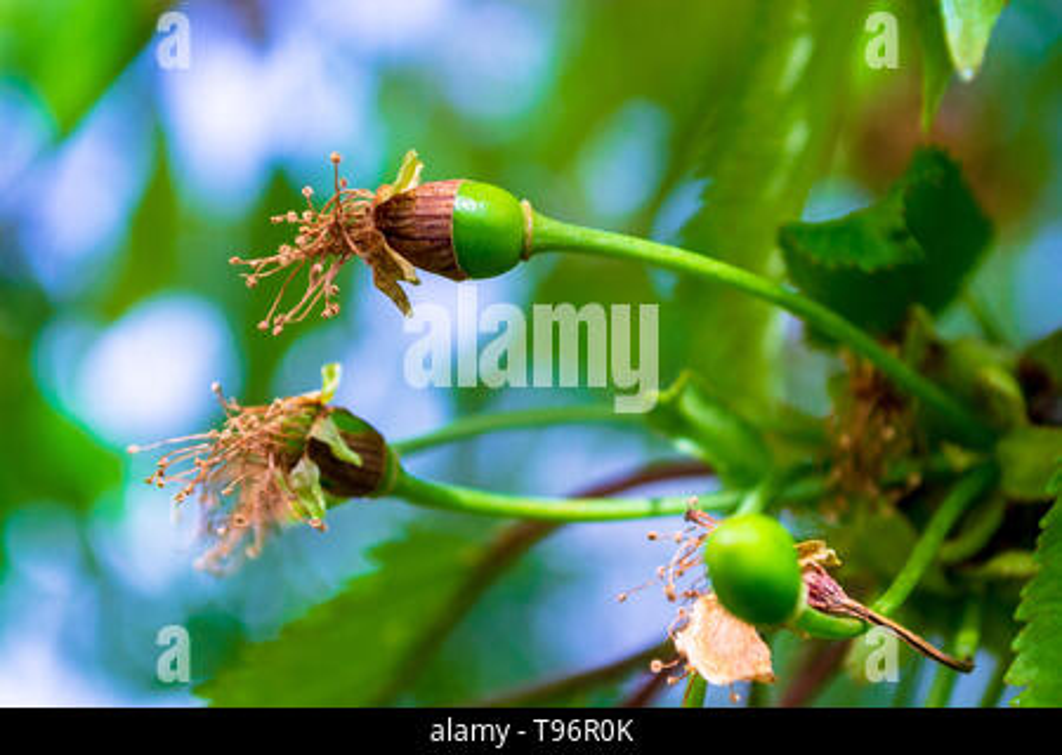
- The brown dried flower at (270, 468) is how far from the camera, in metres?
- 0.133 meters
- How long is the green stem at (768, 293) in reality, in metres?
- 0.034 meters
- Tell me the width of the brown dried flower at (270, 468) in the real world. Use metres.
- 0.011 meters
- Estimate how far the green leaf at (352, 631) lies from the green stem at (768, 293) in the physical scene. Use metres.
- 0.057 meters
